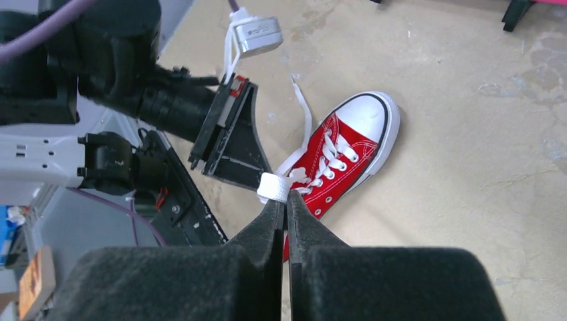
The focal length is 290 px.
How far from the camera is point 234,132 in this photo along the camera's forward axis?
0.276 m

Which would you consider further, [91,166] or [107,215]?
[107,215]

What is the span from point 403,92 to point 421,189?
0.115 meters

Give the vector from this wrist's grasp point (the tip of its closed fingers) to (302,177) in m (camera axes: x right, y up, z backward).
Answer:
(0.018, 0.001, -0.193)

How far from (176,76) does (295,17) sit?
0.850 feet

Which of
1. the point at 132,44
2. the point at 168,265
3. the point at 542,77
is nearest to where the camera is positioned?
the point at 168,265

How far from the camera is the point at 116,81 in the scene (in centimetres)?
22.3

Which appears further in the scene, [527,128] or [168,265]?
[527,128]

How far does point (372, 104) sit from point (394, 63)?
8.1 centimetres

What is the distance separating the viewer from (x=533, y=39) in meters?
0.282

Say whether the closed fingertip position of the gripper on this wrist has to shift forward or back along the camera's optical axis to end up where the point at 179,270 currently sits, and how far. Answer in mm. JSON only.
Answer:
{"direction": "back", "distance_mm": 117}

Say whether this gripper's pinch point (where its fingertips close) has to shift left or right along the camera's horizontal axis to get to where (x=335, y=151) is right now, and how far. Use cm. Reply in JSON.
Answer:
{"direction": "right", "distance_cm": 5.4}

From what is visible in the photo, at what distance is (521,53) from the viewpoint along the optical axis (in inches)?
11.25

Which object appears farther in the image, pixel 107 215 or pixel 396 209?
pixel 107 215

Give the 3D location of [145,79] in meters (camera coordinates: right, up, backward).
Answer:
(-0.120, 0.072, -0.241)

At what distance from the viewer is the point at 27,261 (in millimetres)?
1008

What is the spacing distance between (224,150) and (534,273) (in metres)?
0.303

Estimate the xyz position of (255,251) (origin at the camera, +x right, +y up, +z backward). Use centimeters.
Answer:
(-0.9, -2.2, -7.4)

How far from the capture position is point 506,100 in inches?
11.29

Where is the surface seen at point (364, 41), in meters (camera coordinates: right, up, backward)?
(0.098, 0.161, -0.376)

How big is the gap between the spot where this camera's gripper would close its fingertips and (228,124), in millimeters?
140

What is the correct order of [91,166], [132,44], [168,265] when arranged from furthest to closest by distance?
1. [91,166]
2. [132,44]
3. [168,265]

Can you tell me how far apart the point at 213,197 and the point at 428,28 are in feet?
1.260

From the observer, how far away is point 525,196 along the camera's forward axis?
0.269 meters

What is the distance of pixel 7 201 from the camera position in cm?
79.2

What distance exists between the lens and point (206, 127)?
0.257m

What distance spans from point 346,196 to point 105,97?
0.890 feet
